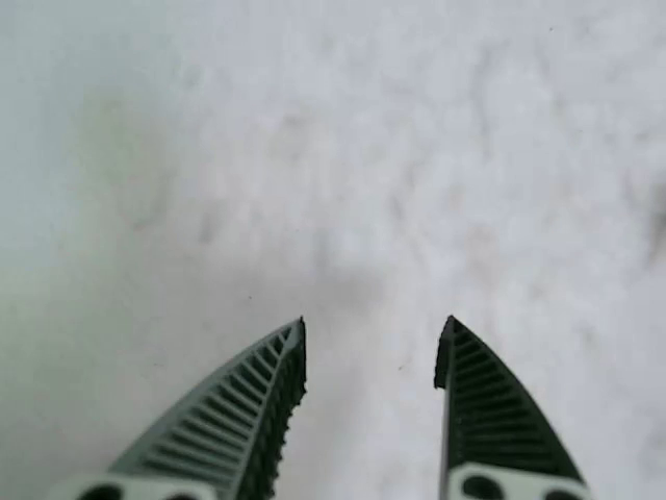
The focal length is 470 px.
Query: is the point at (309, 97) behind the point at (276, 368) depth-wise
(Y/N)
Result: Y
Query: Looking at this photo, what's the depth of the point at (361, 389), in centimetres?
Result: approx. 15.7 cm
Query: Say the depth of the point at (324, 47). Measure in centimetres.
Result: approx. 17.3 cm
